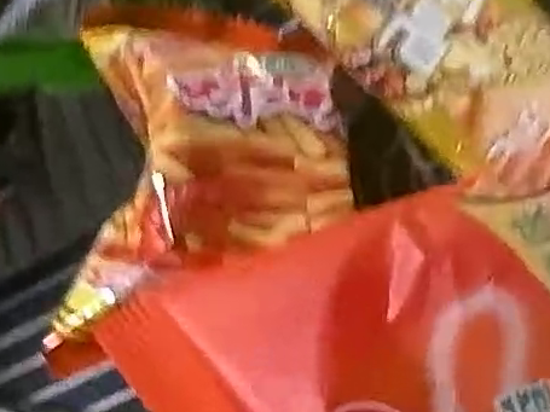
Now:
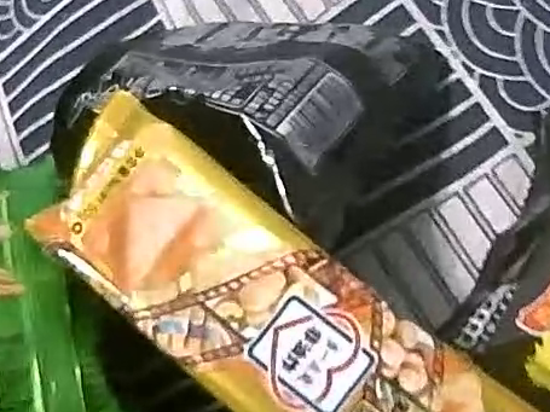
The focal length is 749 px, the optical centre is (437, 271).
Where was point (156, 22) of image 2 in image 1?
out of view
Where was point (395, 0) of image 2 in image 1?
out of view
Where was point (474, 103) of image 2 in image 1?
out of view
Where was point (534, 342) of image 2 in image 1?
out of view
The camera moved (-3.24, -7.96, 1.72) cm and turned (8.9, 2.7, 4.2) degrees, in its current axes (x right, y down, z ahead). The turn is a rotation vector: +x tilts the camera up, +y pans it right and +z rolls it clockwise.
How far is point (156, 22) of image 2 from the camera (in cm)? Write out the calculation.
In image 1: out of view, so can't triangulate
Estimated depth ≈ 25.0 cm
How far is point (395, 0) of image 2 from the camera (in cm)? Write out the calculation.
In image 1: out of view, so can't triangulate
Estimated depth ≈ 23.6 cm
